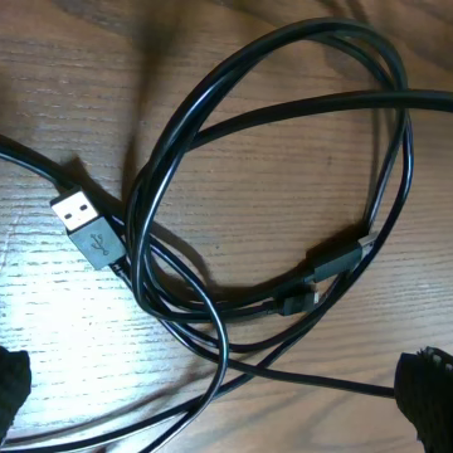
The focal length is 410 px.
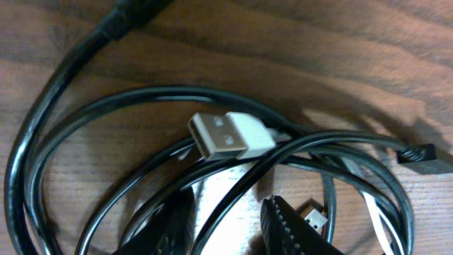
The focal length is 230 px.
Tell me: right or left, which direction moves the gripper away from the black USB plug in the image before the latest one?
Right
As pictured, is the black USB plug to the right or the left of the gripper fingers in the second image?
Right
